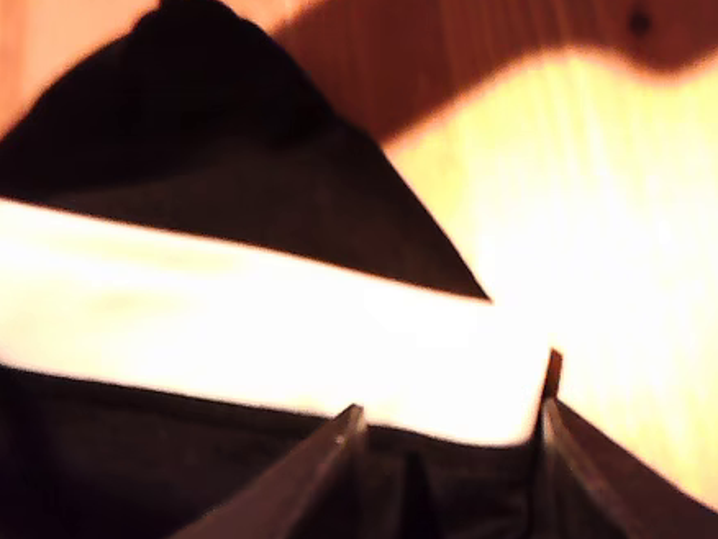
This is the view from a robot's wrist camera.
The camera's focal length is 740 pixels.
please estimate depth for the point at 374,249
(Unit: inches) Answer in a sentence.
In this image, the depth of the point at 374,249 is roughly 7.5 in.

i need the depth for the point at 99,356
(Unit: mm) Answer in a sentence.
From the viewpoint of this photo, the point at 99,356 is 200 mm away.

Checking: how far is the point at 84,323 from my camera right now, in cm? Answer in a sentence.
The estimated depth of the point at 84,323 from the camera is 20.0 cm.

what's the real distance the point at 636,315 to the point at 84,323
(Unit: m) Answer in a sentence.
The vector from the point at 636,315 to the point at 84,323 has a length of 0.139 m.

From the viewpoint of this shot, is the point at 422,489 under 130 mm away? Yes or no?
no

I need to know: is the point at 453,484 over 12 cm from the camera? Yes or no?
yes

